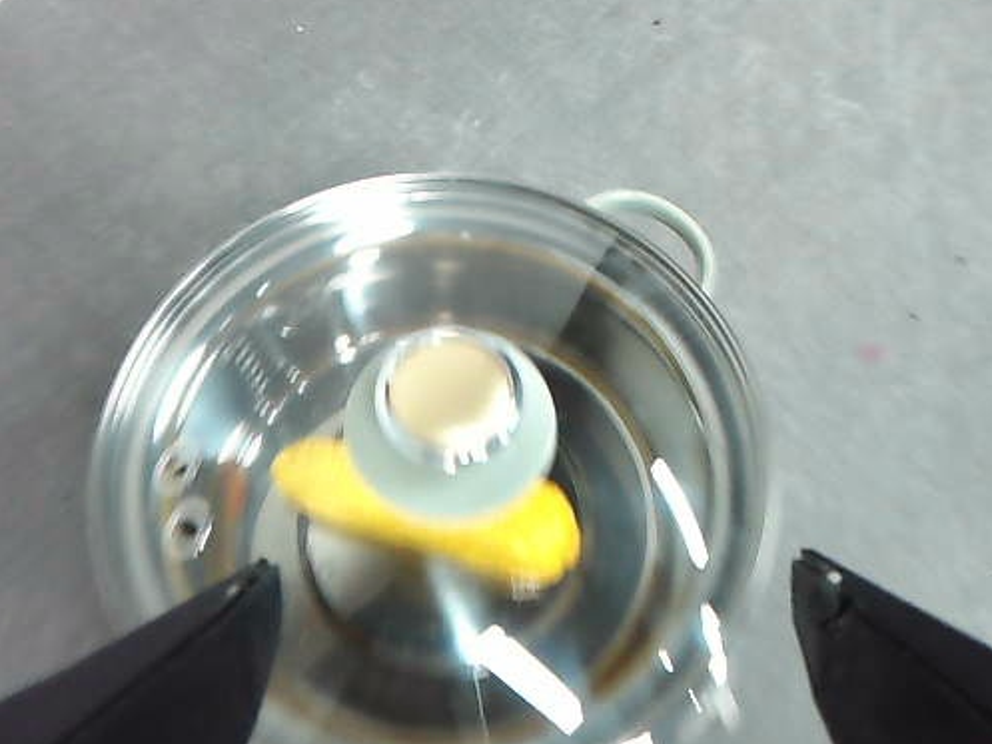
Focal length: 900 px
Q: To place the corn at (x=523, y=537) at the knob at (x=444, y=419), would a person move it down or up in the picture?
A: up
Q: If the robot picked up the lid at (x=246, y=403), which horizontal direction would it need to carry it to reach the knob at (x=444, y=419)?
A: right
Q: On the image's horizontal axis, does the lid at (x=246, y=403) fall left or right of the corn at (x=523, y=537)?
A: left
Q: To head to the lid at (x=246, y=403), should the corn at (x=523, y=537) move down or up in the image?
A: up
